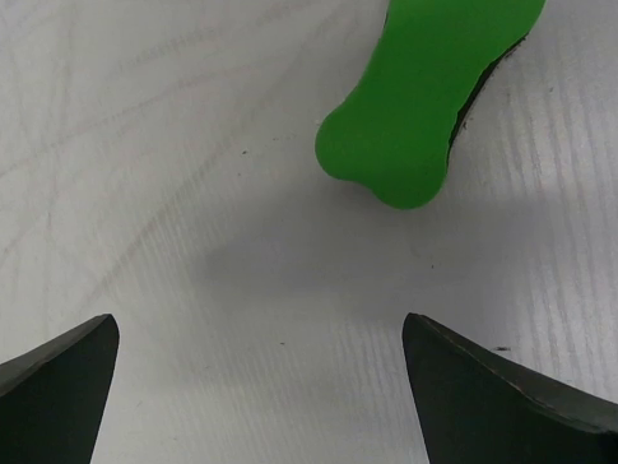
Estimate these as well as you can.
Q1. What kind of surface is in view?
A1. It is a flat, whitish-grey surface with faint lines, smudges and a few small dark specks.

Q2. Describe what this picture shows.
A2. A green bone-shaped object with a dark underside lies on a pale, marked surface, partly cut off by the top edge, with two dark gripper fingers reaching in from the bottom.

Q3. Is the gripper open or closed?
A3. It is open.

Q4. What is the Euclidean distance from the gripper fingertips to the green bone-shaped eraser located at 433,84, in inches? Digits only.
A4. 3.4

